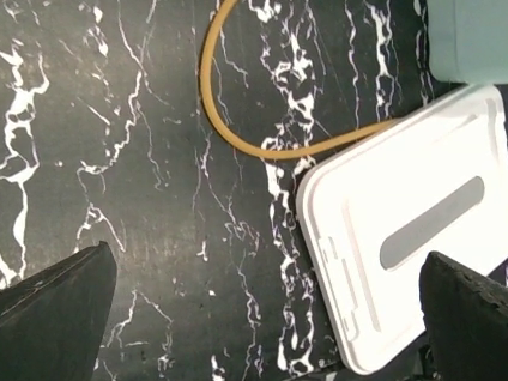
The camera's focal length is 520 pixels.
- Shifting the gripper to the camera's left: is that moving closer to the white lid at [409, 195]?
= no
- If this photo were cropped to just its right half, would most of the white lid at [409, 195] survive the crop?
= yes
